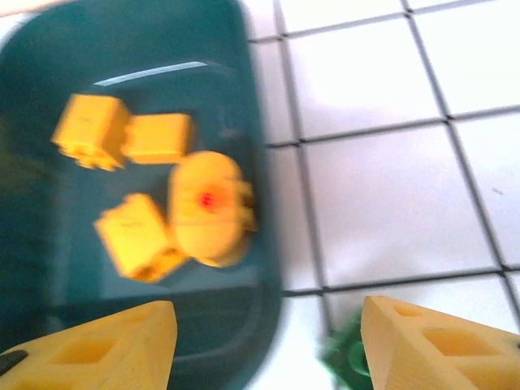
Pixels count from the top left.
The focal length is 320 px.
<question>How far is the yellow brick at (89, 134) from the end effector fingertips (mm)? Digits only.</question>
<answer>177</answer>
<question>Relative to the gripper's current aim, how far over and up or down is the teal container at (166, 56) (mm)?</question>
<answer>left 73, up 61</answer>
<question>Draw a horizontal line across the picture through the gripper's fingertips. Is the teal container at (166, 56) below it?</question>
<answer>no</answer>
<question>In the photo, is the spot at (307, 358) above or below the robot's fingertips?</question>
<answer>below</answer>
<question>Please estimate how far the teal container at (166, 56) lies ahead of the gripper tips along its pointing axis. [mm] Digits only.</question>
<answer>197</answer>
